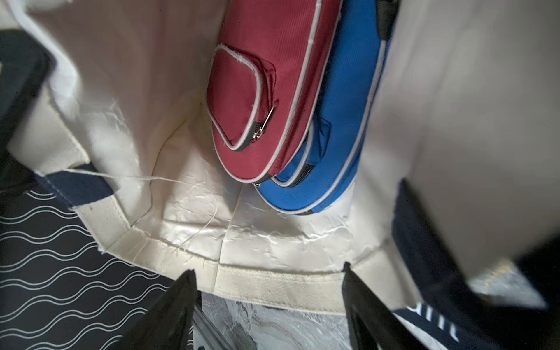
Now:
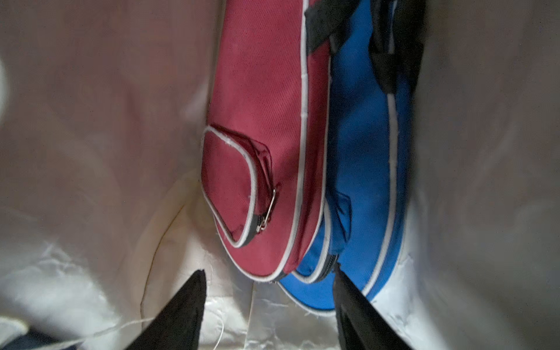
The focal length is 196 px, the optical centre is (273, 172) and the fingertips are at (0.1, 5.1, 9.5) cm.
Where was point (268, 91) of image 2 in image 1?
[284, 15]
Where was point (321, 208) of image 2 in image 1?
[307, 126]
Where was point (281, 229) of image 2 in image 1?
[272, 139]
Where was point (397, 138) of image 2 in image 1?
[378, 79]
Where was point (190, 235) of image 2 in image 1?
[191, 145]
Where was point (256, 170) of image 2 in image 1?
[262, 83]
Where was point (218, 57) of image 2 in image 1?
out of view
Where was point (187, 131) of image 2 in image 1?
[200, 46]
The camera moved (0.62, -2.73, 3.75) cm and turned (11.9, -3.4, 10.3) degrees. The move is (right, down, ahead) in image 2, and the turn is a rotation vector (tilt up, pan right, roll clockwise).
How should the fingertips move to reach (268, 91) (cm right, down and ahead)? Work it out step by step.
Same point in image 1: (284, 15)
Lens distortion: small, but non-square pixels can throw off triangulation
Estimated depth ≈ 13.9 cm
Right of the camera ≈ -0.4 cm
Down from the camera ≈ -5.4 cm
From the fingertips = (right, down, depth) - fingertips = (-0.4, -5.4, 13.9) - (0.1, 5.1, 9.5) = (-0.5, -10.5, 4.4) cm
Between the fingers? no
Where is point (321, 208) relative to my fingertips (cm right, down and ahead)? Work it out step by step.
Same point in image 1: (307, 126)
Lens distortion: small, but non-square pixels can throw off triangulation
Estimated depth ≈ 12.5 cm
Right of the camera = (x - centre x) * depth / focal length = (321 - 273) * 12.5 / 196 = 3.1 cm
Down from the camera = (y - centre y) * depth / focal length = (208 - 172) * 12.5 / 196 = 2.3 cm
From the fingertips = (right, down, depth) - fingertips = (3.1, 2.3, 12.5) - (0.1, 5.1, 9.5) = (3.0, -2.8, 3.0) cm
Between the fingers? no
